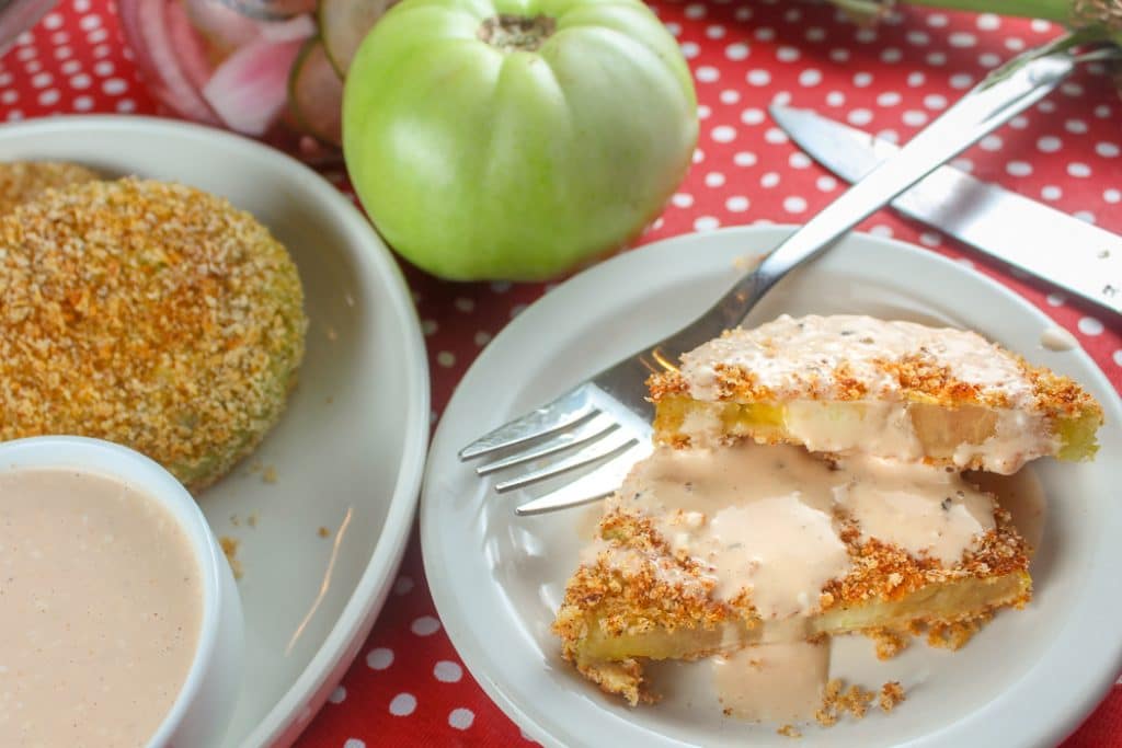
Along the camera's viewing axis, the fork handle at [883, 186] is 35.7cm out.
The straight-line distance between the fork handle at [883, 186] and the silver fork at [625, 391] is 7.8cm.
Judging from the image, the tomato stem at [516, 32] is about 1.7cm long.
